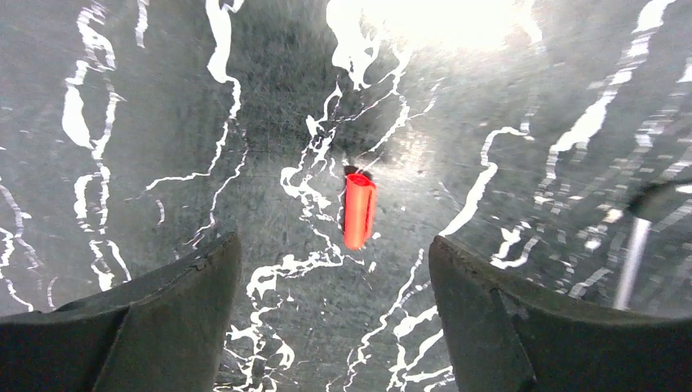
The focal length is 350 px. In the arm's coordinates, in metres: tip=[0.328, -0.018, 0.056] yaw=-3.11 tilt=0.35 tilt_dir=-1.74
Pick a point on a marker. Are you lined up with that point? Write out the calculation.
Marker: pixel (359, 208)
Going straight down, the gripper lands at: (329, 192)
Error right in the picture: about 0.015 m
Error up in the picture: about -0.005 m
Picture right, in the arm's axes = (cos(yaw), sin(yaw)) = (cos(-3.11), sin(-3.11)) = (-1.000, -0.032)
Picture up, in the arm's axes = (-sin(yaw), cos(yaw)) = (0.032, -1.000)
Move = error right * picture right + error up * picture up = 0.015 * (-1.000, -0.032) + (-0.005) * (0.032, -1.000) = (-0.015, 0.005) m
New position = tip + move = (0.328, -0.018) + (-0.015, 0.005) = (0.313, -0.013) m
Length of the move = sqrt((-0.015)^2 + 0.005^2) = 0.016 m
Lined up (within 0.02 m)? 0.016 < 0.02, so yes
